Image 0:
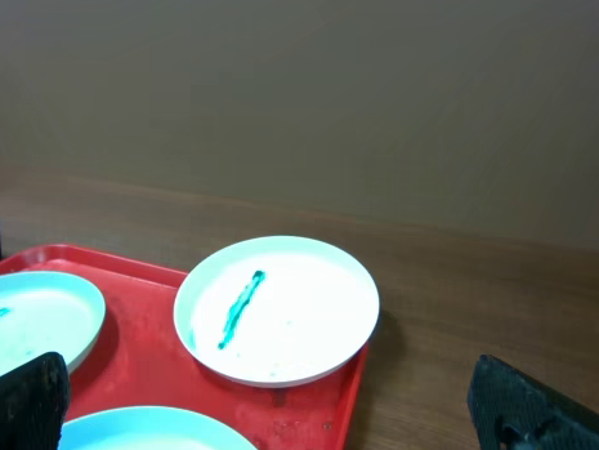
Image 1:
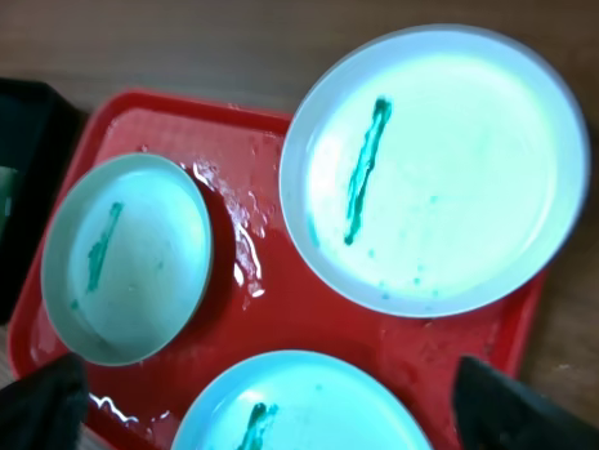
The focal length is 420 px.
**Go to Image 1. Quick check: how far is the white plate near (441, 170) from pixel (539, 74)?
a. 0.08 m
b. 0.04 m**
a.

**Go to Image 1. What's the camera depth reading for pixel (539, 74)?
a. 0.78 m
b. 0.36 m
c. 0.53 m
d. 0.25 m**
d.

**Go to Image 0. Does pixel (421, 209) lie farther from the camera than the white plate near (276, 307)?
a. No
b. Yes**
b.

